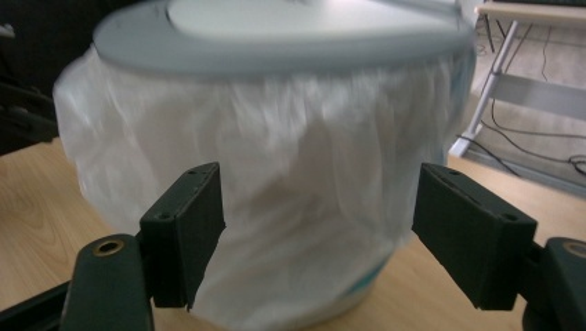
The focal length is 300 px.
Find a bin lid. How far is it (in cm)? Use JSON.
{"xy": [208, 37], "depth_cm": 11.8}
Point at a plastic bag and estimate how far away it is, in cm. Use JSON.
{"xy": [319, 141], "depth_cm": 12.1}
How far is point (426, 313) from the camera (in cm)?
28.3
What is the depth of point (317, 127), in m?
0.117
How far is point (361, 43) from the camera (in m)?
0.120
